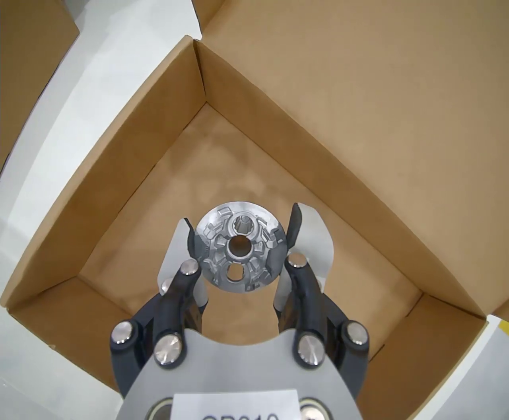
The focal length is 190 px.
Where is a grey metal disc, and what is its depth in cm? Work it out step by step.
Pixel: (241, 251)
Edge pixels: (240, 201), (240, 292)
Size in pixels = 292 - 201 = 91 px
True size ≈ 5.3 cm
Depth = focal length × true size / size in pixels = 190 × 5.3 / 91 = 11.1 cm
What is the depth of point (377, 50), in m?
0.106
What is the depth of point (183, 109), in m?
0.142
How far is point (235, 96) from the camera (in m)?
0.127
